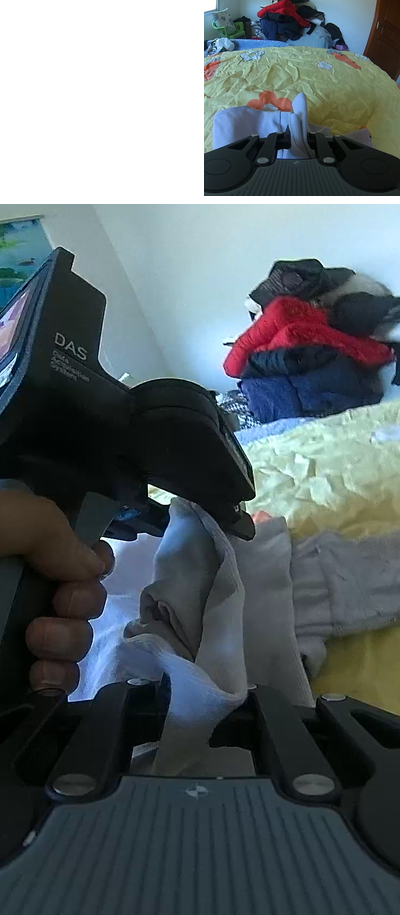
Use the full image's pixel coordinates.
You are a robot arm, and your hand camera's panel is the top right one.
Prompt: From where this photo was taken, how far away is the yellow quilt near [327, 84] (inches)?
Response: 12.4 in

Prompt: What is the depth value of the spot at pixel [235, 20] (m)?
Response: 1.566 m

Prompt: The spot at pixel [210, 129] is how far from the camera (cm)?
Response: 16.0 cm

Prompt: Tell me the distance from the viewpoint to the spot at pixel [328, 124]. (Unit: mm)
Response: 213 mm

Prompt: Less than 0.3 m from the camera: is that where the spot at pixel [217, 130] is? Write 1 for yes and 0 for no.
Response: 1

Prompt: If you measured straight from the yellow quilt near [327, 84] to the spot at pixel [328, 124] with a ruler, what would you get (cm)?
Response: 13.8 cm

